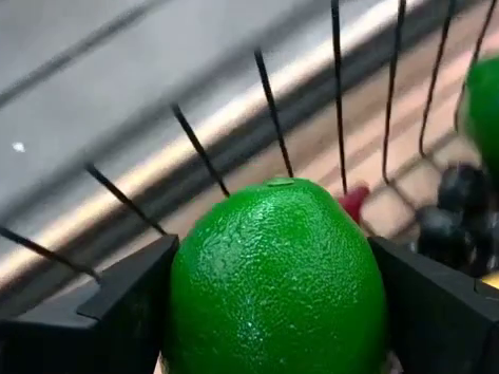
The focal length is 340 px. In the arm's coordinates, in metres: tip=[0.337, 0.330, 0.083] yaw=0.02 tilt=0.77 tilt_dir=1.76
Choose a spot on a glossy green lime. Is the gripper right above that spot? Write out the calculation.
Glossy green lime: pixel (277, 305)
Spot straight below the gripper: (279, 252)
Gap right in the picture ≈ 0.002 m
Gap up in the picture ≈ -0.019 m
Picture right, in the arm's axes = (cos(yaw), sin(yaw)) = (cos(0.02), sin(0.02)) = (1.000, 0.020)
Picture up, in the arm's axes = (-sin(yaw), cos(yaw)) = (-0.020, 1.000)
Move = gap right × picture right + gap up × picture up = 0.002 × (1.000, 0.020) + (-0.019) × (-0.020, 1.000) = (0.002, -0.019) m
New position = tip + move = (0.337, 0.330) + (0.002, -0.019) = (0.339, 0.311) m
Length of the move = √(0.002² + (-0.019)²) = 0.019 m
Lined up (within 0.02 m)? 0.019 < 0.02, so yes
